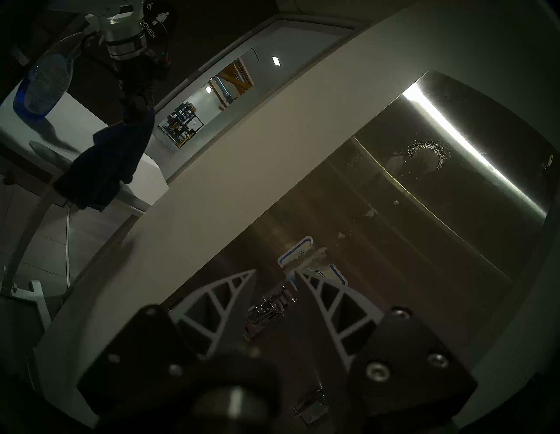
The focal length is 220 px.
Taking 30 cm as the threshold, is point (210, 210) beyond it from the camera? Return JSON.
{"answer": true}
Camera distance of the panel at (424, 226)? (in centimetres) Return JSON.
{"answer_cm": 24.7}
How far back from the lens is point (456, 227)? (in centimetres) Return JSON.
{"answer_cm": 23.1}
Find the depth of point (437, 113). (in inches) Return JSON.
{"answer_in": 11.8}
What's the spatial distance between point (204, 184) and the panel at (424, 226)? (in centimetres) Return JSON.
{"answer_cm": 44.3}
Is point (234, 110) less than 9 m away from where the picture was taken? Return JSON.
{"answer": true}
